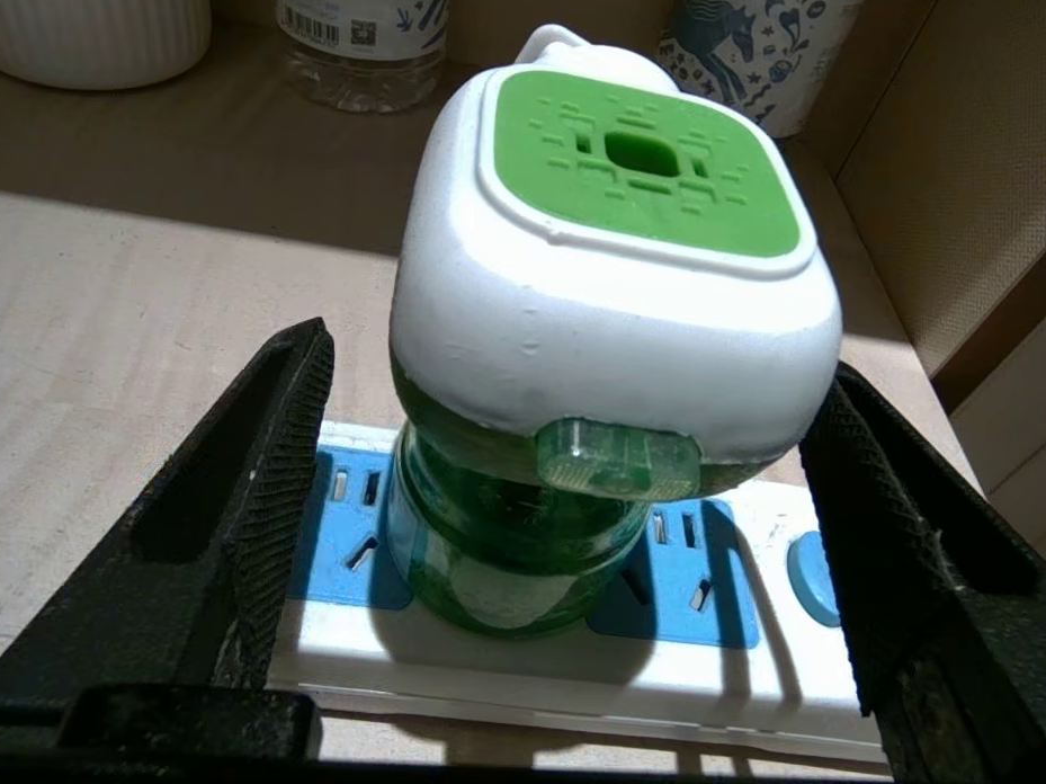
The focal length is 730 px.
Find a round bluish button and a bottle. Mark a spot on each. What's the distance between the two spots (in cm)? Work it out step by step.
Round bluish button: pixel (808, 573), depth ~ 14.3 cm
Bottle: pixel (358, 19), depth ~ 25.9 cm
Gap across the image ~ 20.0 cm
Depth gap = 25.9 - 14.3 = 11.6 cm
Straight-line distance = sqrt(gap across the image**2 + depth gap**2) = sqrt(20.0**2 + 11.6**2) = 23.1 cm
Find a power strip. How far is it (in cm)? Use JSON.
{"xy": [704, 661], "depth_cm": 13.1}
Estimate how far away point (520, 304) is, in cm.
6.8
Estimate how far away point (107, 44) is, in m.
0.260
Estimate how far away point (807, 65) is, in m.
0.272
